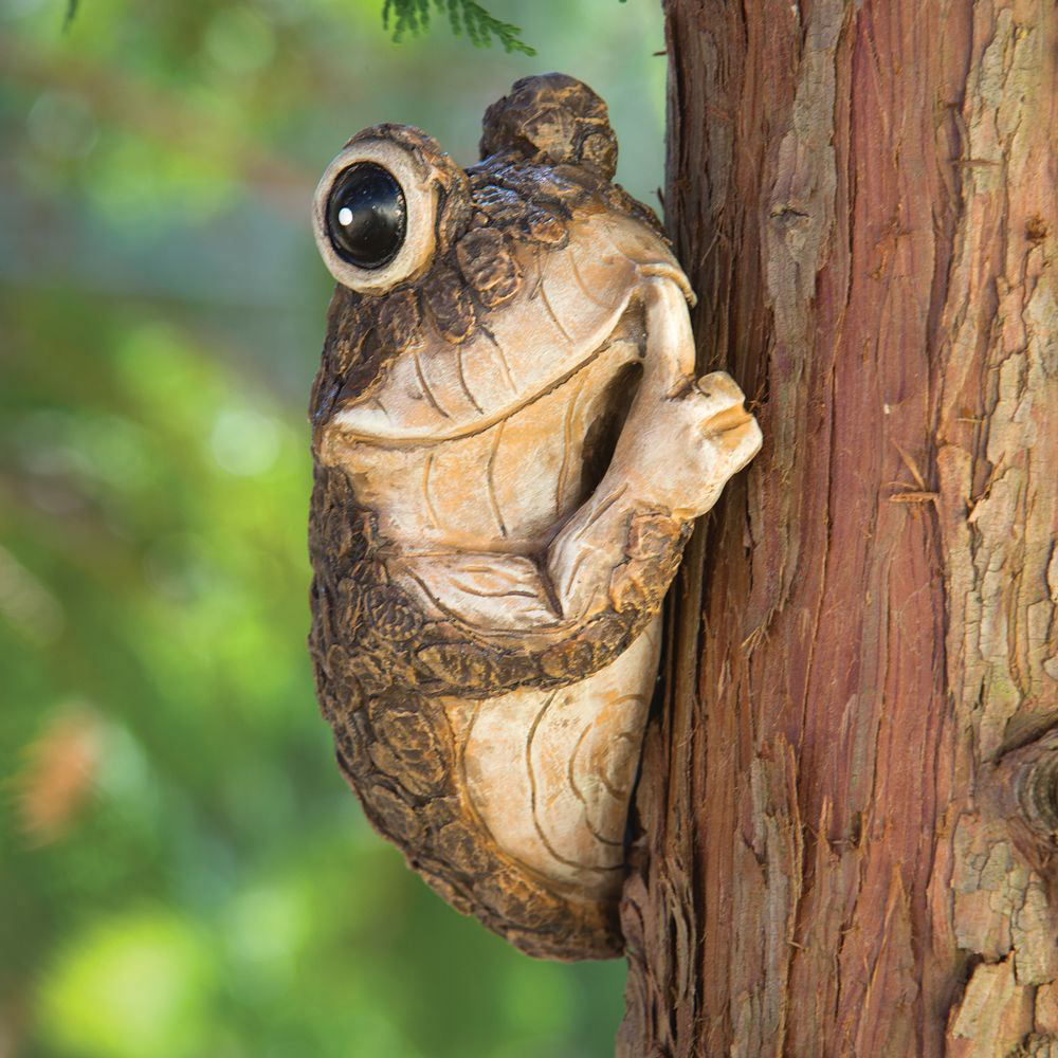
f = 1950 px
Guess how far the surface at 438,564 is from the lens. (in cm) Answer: 53 cm or so.
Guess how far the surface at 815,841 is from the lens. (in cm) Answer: 52 cm or so.
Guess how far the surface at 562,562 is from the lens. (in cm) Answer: 52 cm or so.
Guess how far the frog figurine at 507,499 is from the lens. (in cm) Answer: 53 cm or so.
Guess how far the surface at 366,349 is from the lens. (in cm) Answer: 53 cm or so.
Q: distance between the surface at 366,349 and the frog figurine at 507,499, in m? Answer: ~0.06 m
